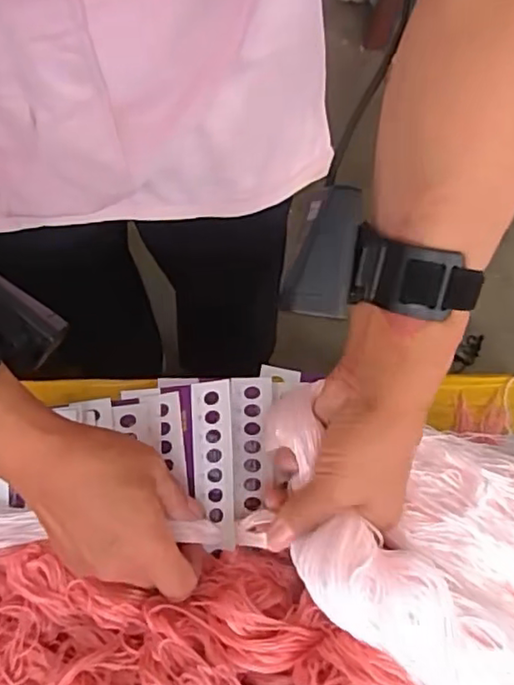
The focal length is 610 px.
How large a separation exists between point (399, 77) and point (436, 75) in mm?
32

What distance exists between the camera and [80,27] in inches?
13.31

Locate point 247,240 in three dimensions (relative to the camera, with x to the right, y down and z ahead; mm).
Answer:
(-16, -129, 792)

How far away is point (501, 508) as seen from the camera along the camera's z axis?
421 millimetres

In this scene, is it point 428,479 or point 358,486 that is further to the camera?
point 428,479

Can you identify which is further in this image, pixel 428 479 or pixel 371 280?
pixel 428 479

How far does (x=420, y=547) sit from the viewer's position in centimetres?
38.9

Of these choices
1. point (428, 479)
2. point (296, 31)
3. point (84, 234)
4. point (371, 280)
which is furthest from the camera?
point (84, 234)

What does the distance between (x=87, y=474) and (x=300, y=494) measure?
12.2 cm

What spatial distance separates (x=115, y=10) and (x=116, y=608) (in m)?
0.349

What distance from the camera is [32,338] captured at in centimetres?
34.4

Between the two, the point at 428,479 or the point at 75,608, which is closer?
the point at 75,608

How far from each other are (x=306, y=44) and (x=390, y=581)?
400mm

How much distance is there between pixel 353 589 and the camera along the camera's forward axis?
322mm

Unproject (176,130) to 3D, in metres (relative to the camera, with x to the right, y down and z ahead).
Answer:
(-0.061, -0.155, 0.453)

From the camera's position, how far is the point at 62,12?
12.98 inches

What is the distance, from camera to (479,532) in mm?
397

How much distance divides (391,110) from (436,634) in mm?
279

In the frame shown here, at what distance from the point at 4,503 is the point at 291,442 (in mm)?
205

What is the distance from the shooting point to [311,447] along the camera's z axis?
1.194ft

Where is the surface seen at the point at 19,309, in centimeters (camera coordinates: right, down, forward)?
(-13.6, -1.8, 34.3)

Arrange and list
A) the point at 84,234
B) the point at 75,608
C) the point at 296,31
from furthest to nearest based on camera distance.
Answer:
the point at 84,234
the point at 296,31
the point at 75,608

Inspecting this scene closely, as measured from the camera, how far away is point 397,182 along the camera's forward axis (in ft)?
1.071
